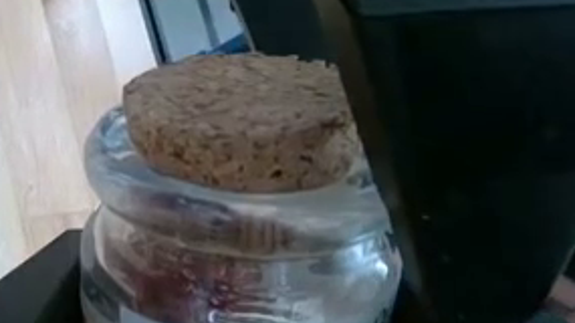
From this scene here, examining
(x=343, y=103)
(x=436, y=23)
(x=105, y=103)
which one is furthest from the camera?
(x=105, y=103)

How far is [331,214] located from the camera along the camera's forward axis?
7.1cm

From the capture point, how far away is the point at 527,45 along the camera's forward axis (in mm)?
57

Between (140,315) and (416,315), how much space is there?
0.034 m

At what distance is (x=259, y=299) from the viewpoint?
7.1 centimetres

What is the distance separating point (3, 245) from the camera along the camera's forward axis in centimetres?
25.1

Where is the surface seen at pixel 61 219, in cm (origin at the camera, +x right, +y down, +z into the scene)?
(-10.2, 2.6, 28.5)

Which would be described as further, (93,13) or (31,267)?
(93,13)

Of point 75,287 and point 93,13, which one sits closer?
point 75,287

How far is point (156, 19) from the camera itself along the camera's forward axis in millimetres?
416

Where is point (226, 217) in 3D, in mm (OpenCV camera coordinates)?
(-6, 6, 69)

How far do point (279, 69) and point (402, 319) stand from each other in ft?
0.115

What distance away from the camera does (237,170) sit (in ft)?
0.228

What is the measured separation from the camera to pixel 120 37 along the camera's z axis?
1.224ft

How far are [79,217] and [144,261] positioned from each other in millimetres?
239

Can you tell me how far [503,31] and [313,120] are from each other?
0.076ft

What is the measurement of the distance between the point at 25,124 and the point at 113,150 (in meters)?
0.230

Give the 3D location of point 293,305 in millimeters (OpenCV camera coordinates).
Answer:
(0, 15, 72)

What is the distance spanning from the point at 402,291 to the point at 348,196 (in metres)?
0.021

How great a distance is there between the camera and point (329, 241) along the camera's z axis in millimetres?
72

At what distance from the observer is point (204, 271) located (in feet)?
0.230

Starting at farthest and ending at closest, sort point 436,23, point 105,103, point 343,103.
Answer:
point 105,103 > point 343,103 > point 436,23

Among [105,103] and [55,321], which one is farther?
[105,103]
